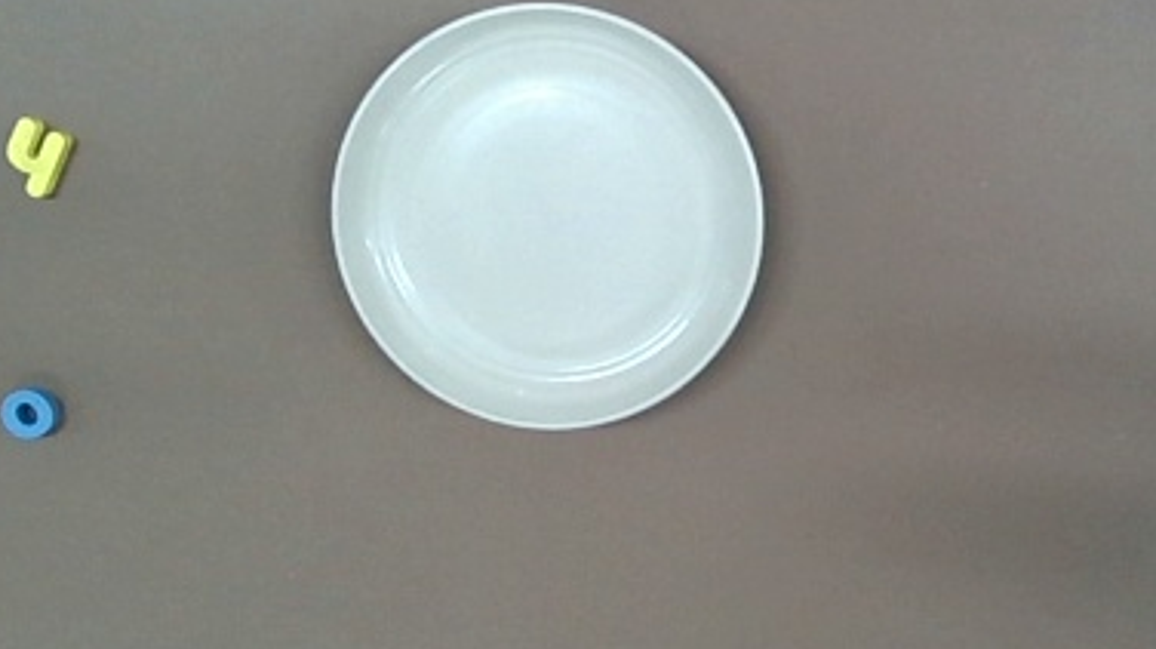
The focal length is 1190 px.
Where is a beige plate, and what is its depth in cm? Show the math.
Location: (548, 216)
Edge pixels: (330, 216), (764, 216)
Apparent size = 764 - 330 = 434 px
Physical size ~ 20.1 cm
Distance = focal length * physical size / apparent size = 1190 * 20.1 / 434 = 55.1 cm
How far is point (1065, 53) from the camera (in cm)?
56.5
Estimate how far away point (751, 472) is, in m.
0.60
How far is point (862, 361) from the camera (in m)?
0.59
